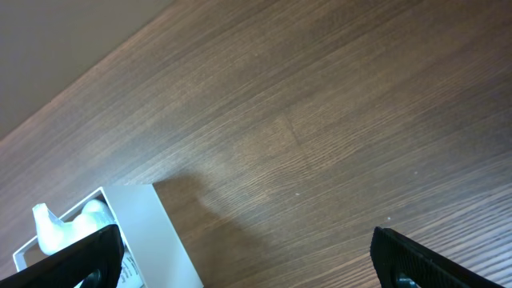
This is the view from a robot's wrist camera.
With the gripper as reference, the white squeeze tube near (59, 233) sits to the left.
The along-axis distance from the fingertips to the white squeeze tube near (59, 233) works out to 14 cm.
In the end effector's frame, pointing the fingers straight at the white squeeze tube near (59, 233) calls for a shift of 21 cm left and 13 cm down.
